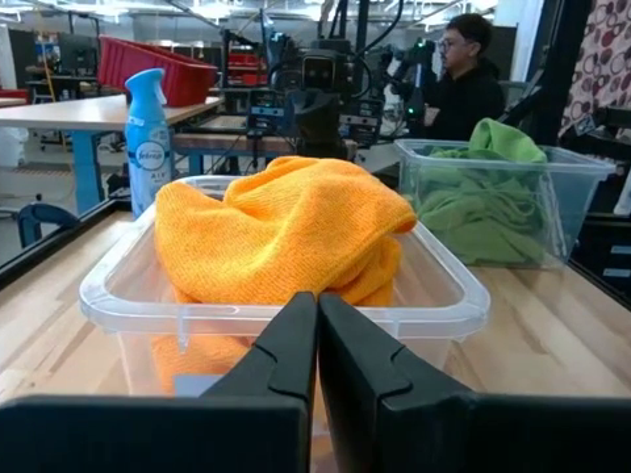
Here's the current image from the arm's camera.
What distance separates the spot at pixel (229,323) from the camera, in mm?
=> 175 millimetres
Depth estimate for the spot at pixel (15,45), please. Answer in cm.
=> 393.6 centimetres
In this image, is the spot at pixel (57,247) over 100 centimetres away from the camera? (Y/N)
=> N
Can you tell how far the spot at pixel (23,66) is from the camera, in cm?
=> 400.9 centimetres
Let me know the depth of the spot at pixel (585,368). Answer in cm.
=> 40.4 centimetres
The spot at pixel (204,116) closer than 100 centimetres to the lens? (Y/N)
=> N
